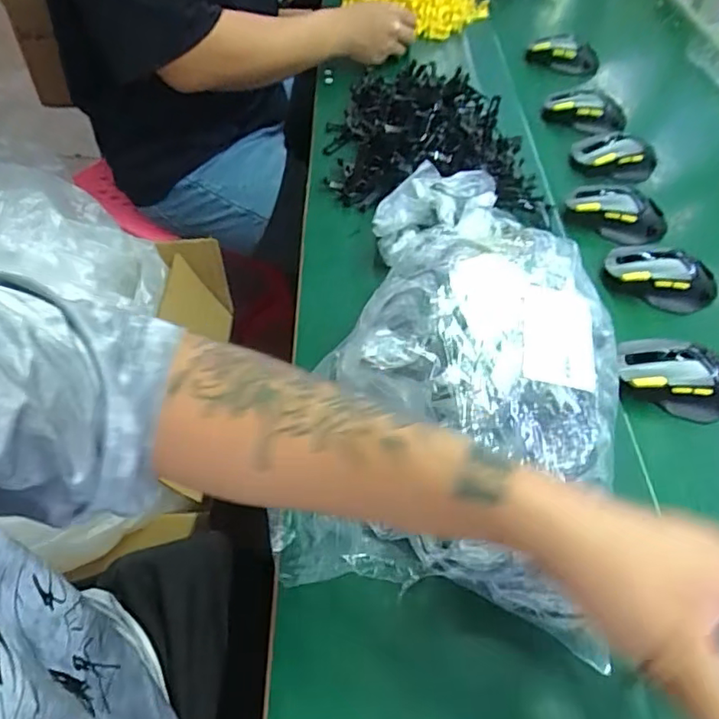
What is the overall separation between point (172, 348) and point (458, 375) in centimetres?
17.9

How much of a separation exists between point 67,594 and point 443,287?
29.7 centimetres

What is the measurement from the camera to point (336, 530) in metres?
0.419

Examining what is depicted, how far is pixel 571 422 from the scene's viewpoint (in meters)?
0.373

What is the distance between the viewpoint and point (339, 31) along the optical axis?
30.52 inches

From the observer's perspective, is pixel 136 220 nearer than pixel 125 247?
No

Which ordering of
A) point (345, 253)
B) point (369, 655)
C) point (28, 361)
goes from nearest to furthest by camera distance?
point (28, 361)
point (369, 655)
point (345, 253)

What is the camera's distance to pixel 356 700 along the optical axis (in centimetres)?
37.9

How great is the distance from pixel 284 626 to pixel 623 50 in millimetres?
1374

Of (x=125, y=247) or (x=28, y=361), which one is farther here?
(x=125, y=247)

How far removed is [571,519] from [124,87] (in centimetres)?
77.4

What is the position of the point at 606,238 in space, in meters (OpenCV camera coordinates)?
(0.276, -0.136, 0.633)

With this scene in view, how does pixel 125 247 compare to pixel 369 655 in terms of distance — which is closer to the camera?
pixel 369 655

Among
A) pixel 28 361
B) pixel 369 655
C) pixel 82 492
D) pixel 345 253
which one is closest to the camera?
pixel 28 361

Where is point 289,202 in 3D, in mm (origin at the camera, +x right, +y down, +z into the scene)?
(-130, -293, 1052)

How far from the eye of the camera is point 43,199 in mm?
703

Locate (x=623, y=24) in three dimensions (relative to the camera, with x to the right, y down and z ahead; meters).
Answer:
(0.569, -0.722, 1.217)

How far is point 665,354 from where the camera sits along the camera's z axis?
50.3 cm

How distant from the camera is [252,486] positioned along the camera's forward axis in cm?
31.9

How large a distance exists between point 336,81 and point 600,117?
36.9cm

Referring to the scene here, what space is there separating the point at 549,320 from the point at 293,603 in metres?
0.272

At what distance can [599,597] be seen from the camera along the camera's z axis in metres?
0.251

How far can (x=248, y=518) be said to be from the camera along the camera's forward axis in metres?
0.767
